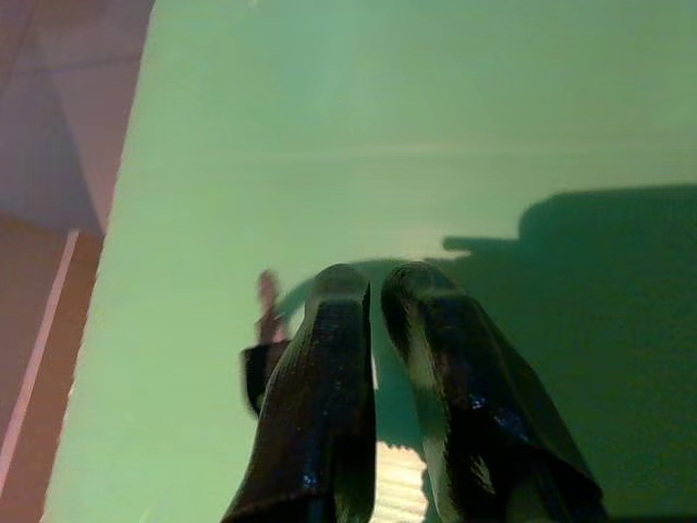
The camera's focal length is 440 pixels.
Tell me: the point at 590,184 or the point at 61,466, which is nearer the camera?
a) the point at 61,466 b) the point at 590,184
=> b
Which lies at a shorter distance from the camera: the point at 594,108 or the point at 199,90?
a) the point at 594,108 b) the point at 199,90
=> a
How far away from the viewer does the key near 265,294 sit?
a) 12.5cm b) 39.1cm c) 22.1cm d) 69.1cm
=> a
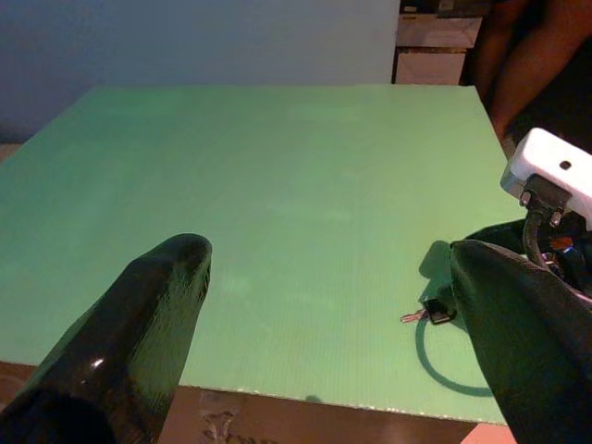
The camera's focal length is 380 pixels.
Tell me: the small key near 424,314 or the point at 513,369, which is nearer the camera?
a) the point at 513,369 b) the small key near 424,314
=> a
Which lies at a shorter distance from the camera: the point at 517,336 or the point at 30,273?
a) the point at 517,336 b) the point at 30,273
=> a
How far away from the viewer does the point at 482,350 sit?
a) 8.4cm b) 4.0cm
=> a
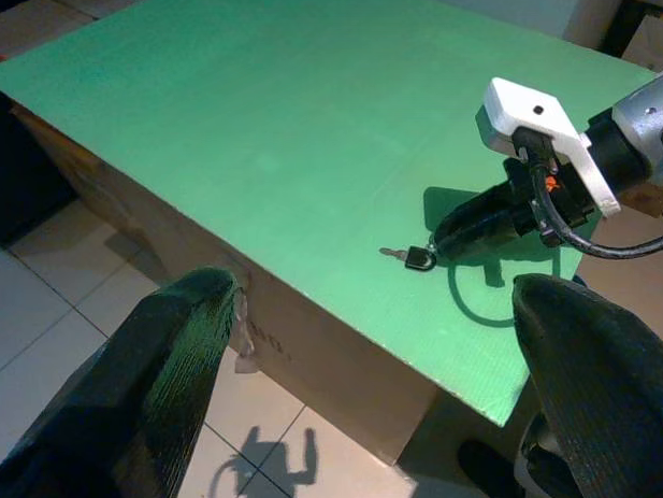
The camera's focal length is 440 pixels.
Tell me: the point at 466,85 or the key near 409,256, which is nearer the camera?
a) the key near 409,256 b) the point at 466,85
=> a
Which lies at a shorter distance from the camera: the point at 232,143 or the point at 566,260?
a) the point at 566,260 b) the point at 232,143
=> a
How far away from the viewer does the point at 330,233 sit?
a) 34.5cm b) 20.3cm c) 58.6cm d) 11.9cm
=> a
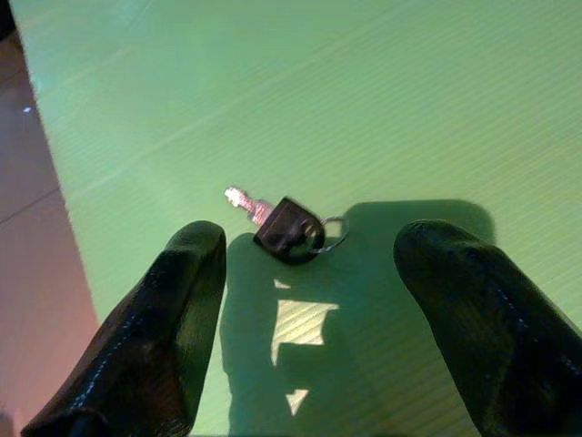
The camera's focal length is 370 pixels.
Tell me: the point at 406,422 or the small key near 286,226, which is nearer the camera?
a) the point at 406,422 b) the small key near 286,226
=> a
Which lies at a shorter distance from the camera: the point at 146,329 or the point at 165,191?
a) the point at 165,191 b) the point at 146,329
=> b
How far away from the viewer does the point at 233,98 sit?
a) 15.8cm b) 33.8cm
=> a
